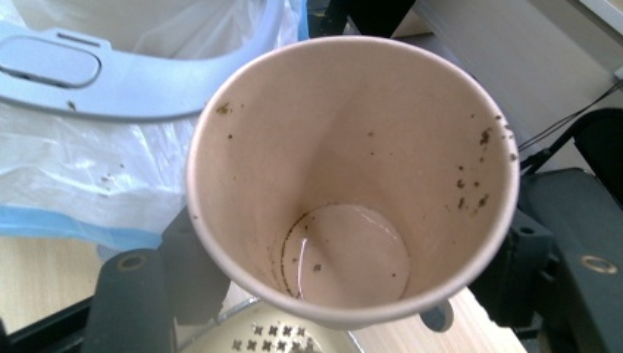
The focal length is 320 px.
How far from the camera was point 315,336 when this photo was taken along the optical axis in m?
0.250

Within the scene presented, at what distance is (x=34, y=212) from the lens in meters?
0.185

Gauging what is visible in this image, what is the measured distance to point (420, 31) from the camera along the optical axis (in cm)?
189.0

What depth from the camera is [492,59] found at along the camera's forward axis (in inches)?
54.21

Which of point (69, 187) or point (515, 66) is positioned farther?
point (515, 66)

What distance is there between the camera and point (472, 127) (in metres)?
0.078

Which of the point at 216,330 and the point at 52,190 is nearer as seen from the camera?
the point at 52,190

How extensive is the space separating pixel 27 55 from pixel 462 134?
7.13 inches

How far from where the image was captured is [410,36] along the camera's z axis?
6.174ft

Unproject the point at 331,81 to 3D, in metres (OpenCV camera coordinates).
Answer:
(0.006, -0.028, 0.095)

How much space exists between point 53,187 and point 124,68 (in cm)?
8.0

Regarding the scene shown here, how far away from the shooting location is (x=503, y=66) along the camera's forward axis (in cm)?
135.1

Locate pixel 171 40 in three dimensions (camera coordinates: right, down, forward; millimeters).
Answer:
(-141, -137, 320)

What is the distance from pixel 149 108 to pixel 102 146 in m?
0.033

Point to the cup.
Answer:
(351, 175)

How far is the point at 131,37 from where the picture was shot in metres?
0.314

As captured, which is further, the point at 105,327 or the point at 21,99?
the point at 21,99

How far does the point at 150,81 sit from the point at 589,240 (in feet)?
3.631
